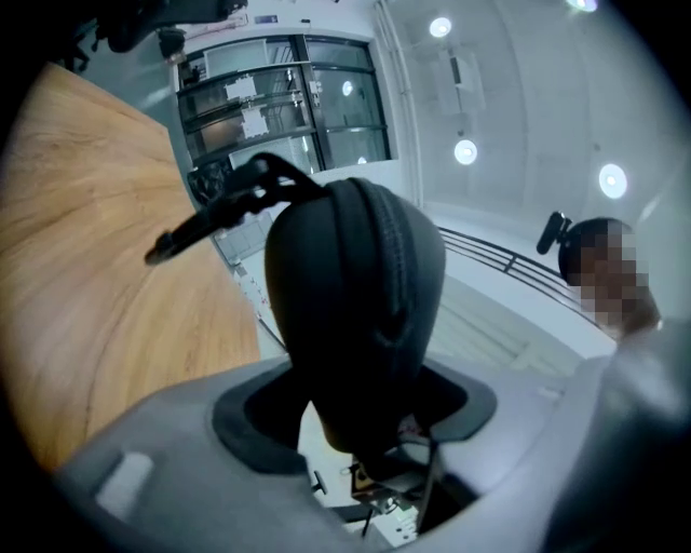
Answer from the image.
Input: Okay, the spot at pixel (263, 149) versus the spot at pixel (484, 275): which one's closer to the camera?
Output: the spot at pixel (484, 275)
Input: Okay, the spot at pixel (348, 150) versus the spot at pixel (242, 259): which one's closer to the camera?
Output: the spot at pixel (242, 259)
Input: From this vantage point, how far off is the spot at pixel (300, 137), in meters? Roughly is fine.
Output: 2.6 m
Input: Checking: how far is the spot at pixel (253, 259) from my camera right now, in meters? Roughly is fine.
Output: 2.7 m
Input: Give the depth of the spot at pixel (465, 148) relative to the camera. [meters] Roughly is fine.
Output: 2.4 m
Input: Next, the distance between the spot at pixel (465, 148) and the spot at pixel (242, 259). [meters] Roughly is fine.
Output: 4.8 m
